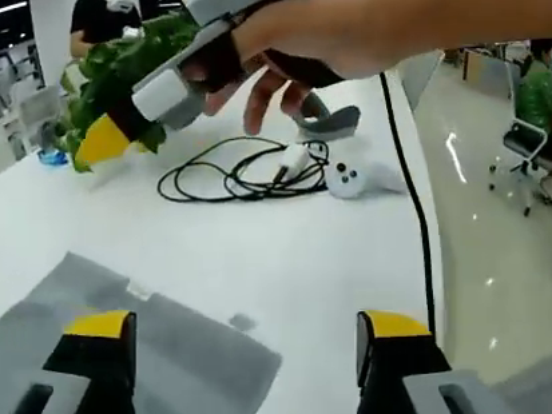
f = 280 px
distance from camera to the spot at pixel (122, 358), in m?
0.070 meters

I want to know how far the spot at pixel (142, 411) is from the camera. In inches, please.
7.2 inches

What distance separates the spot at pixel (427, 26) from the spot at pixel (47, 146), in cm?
86.7 centimeters

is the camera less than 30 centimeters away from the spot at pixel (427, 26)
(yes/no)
Yes

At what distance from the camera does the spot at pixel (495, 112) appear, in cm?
309.7 centimeters

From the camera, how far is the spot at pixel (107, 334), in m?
0.079 meters

